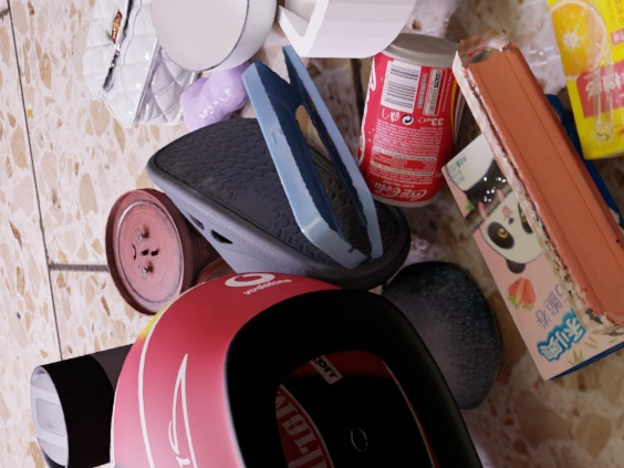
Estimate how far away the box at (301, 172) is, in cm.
73.1
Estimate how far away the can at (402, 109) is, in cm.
67.6
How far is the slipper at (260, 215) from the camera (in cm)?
80.3
